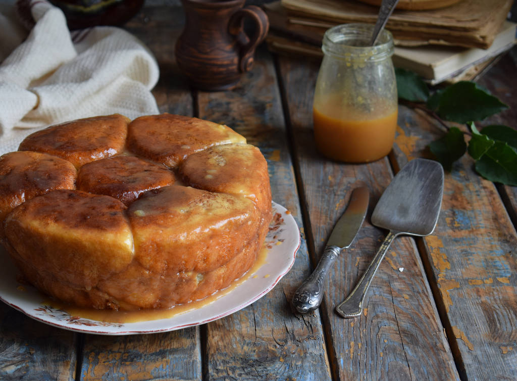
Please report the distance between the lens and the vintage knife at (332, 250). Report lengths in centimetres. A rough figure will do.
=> Approximately 69 cm
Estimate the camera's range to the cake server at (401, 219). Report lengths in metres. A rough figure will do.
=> Approximately 0.73 m
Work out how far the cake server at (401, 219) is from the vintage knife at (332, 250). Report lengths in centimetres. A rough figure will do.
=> Approximately 8 cm
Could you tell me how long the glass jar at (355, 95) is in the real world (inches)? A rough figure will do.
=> Approximately 5 in
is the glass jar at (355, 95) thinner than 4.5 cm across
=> No
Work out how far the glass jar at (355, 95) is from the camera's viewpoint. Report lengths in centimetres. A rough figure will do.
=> Approximately 80 cm
